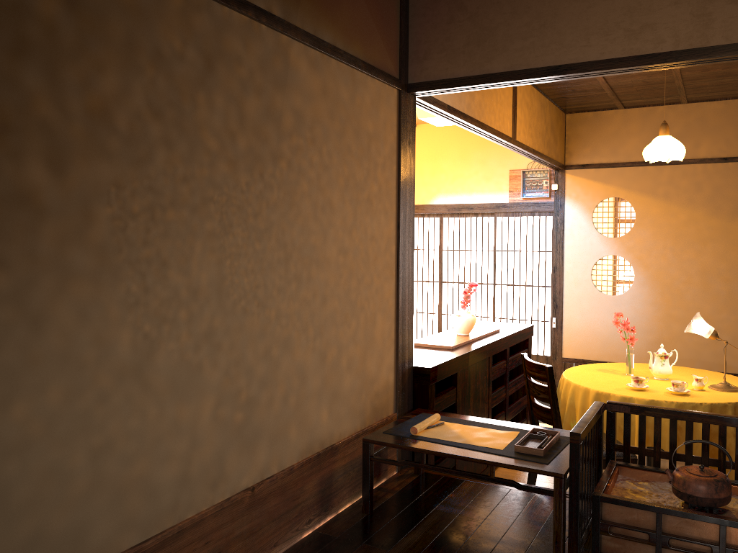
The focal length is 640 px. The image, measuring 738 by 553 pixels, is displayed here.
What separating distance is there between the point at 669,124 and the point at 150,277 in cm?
585

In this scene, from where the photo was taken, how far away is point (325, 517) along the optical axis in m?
2.75

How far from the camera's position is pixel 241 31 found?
87.9 inches

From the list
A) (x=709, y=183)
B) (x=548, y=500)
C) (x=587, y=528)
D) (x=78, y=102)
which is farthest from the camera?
(x=709, y=183)

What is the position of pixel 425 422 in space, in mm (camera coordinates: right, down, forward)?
(263, 765, 2972)

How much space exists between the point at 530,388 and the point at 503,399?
0.83 meters

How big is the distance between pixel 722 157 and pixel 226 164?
217 inches

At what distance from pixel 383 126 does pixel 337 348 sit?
1131 mm

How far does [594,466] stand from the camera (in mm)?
2758

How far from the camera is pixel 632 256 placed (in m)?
6.48

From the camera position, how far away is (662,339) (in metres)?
6.36

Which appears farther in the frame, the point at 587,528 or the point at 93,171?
the point at 587,528

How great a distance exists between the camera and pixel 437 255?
32.1 ft

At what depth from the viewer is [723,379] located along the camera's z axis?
4574 mm

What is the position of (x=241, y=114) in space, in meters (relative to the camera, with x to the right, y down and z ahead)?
(-0.45, -0.50, 2.24)

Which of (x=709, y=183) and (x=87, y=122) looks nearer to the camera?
(x=87, y=122)

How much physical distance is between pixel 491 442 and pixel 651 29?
6.38 ft

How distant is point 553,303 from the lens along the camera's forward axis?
686 cm

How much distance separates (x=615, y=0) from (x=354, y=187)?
1.45 metres

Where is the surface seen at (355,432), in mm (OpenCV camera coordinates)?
(-62, 818, 2995)

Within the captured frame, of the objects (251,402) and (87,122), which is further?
(251,402)

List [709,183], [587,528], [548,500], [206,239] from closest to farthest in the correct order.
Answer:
[206,239] < [587,528] < [548,500] < [709,183]

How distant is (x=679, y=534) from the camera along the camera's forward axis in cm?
221
